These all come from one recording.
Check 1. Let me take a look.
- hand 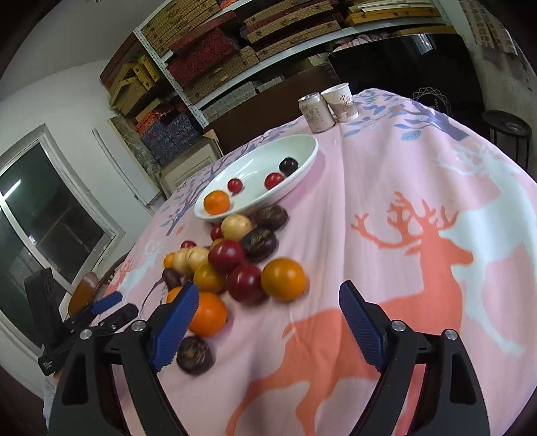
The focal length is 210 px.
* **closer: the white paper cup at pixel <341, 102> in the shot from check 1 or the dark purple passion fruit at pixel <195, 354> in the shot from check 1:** the dark purple passion fruit
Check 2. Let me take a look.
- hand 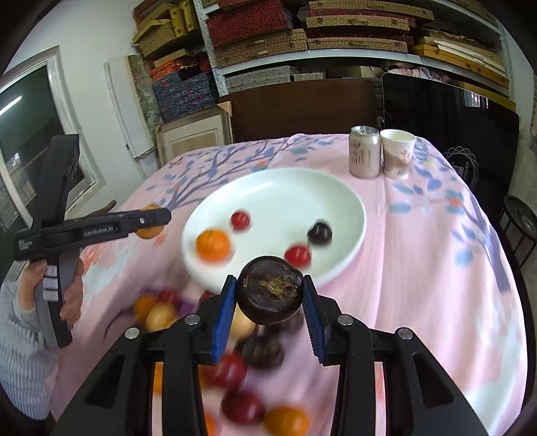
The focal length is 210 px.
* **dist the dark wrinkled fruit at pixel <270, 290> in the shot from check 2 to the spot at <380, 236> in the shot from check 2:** 0.210 meters
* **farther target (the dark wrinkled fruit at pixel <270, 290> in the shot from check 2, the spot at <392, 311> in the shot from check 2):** the spot at <392, 311> in the shot from check 2
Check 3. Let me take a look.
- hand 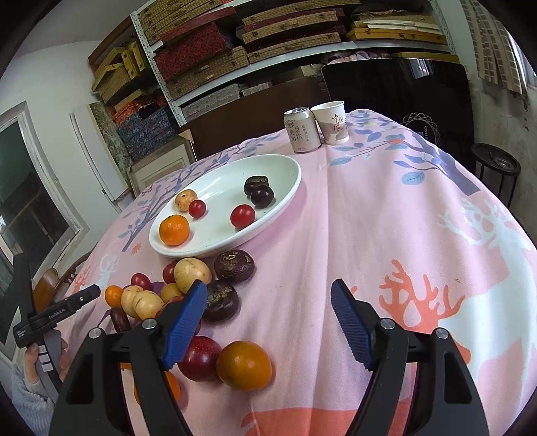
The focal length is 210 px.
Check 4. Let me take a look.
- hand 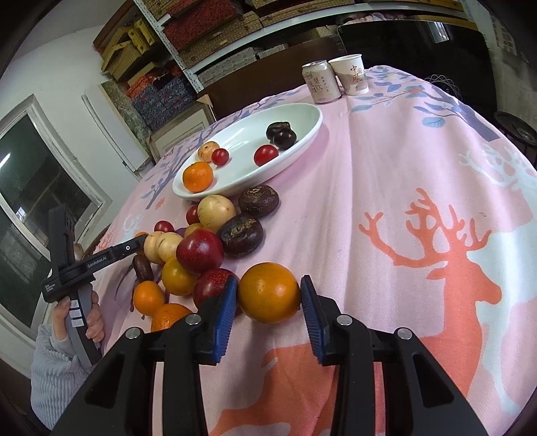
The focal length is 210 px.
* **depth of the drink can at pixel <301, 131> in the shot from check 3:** 0.378 meters
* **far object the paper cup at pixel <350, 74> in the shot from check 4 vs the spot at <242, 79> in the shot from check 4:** the spot at <242, 79> in the shot from check 4
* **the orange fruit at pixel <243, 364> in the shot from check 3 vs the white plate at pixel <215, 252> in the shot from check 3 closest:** the orange fruit
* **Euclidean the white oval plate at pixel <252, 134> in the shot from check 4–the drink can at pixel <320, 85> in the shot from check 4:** 0.175 meters
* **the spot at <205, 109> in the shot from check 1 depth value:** 1.205 meters
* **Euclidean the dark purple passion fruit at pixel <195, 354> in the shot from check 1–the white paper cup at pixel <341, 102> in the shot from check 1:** 0.509 meters
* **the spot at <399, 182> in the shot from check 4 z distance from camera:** 0.152 meters
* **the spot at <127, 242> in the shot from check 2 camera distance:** 0.364 meters
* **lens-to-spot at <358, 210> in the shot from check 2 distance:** 0.260 meters
